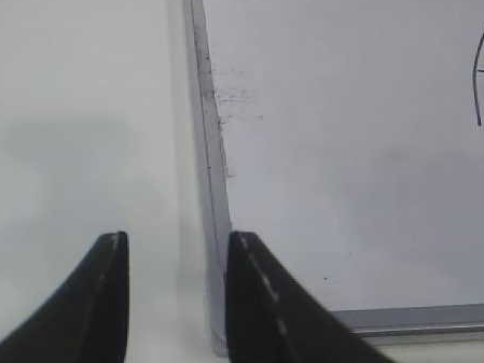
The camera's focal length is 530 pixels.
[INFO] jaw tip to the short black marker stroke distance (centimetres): 38.9
